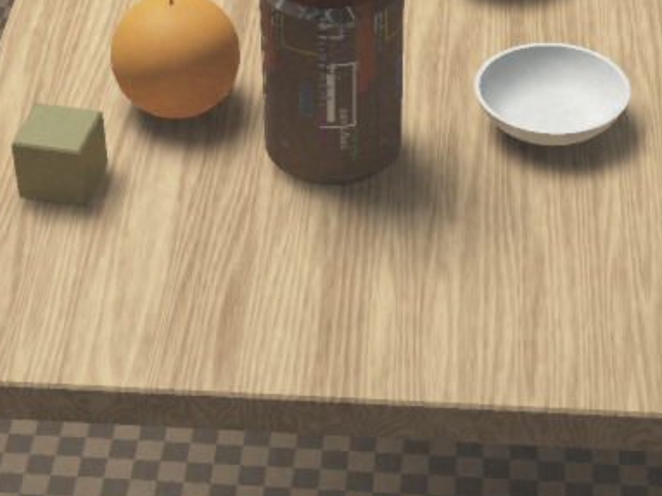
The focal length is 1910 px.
depth from camera for the jar at (332, 49)
Report lengths in inches.

43.3 inches.

Tell me how far into the scene the point at (498, 75) sits, measured from the camera. Report lengths in inches.

48.4 inches.

camera to the point at (199, 106) distance pls
Report lengths in inches.

47.1 inches.

Compute the depth of the point at (294, 135) in camera coordinates. Report lengths in inches.

45.2 inches.

please estimate depth for the point at (92, 419)
Report lengths in inches.

41.6 inches.

how far away is the point at (524, 135) from the camera in this shot
Report lengths in inches.

46.3 inches.

